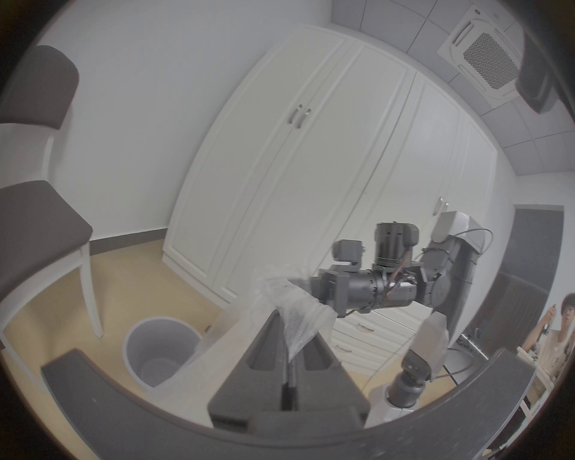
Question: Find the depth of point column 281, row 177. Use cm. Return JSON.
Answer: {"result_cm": 64}

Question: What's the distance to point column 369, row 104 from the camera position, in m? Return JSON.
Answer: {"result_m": 0.54}

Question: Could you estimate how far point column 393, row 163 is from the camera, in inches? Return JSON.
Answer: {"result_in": 22}

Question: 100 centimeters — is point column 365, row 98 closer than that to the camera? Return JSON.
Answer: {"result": true}

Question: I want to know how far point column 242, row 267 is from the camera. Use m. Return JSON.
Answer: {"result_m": 0.71}

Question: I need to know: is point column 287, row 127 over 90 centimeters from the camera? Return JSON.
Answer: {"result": false}

